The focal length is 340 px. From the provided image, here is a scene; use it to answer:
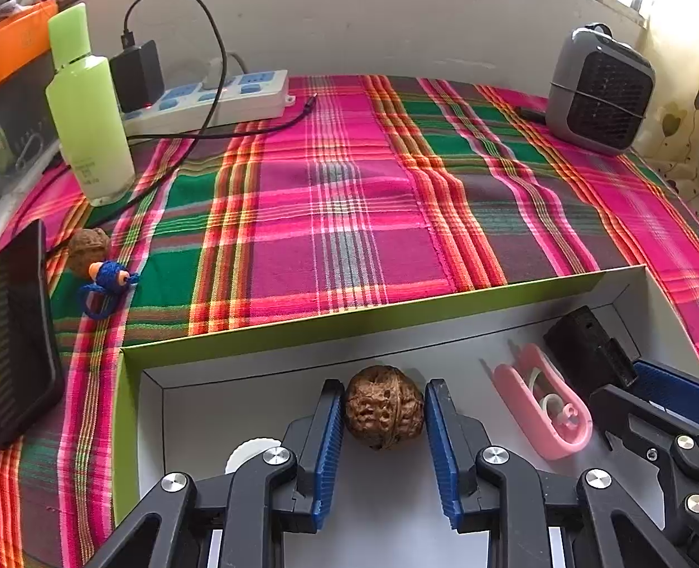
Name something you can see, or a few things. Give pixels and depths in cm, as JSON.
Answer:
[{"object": "walnut", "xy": [384, 406], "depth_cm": 10.2}]

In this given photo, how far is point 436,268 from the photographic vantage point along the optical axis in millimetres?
170

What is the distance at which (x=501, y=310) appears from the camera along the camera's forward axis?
0.128 m

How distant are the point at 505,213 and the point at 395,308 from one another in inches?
5.26

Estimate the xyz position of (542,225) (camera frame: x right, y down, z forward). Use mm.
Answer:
(125, -40, 197)

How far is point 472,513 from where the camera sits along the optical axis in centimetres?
5.9

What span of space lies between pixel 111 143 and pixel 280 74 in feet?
0.592

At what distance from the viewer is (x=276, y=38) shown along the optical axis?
0.368 meters

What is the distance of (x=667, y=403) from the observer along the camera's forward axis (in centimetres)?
9.5

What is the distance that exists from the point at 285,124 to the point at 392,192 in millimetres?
126

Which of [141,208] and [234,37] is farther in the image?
[234,37]

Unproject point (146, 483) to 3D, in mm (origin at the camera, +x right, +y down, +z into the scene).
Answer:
(-73, 67, 90)

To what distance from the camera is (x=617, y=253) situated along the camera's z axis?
18.5 centimetres

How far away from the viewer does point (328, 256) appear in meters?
0.172

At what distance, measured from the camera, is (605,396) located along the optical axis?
102 mm

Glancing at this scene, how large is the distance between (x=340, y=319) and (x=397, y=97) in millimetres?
293

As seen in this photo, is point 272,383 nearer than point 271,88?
Yes

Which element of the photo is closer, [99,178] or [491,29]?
[99,178]
